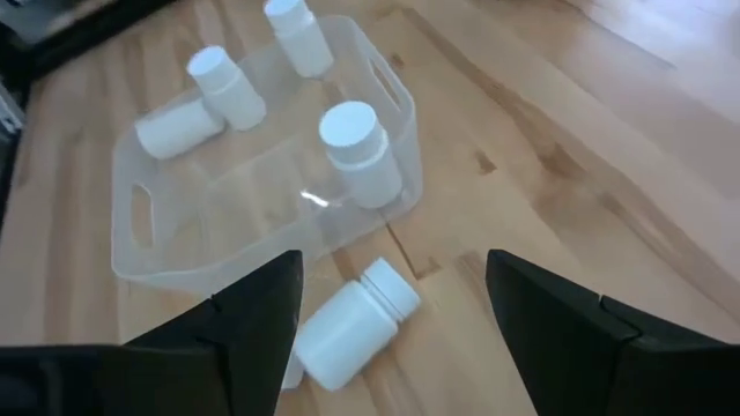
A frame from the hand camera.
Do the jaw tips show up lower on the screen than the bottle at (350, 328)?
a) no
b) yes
a

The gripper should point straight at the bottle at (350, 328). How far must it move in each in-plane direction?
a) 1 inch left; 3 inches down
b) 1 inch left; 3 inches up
a

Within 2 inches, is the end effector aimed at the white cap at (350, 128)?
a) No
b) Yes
b

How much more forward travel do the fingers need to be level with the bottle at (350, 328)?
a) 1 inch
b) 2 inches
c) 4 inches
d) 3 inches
d

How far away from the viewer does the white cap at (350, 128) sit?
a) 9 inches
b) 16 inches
a

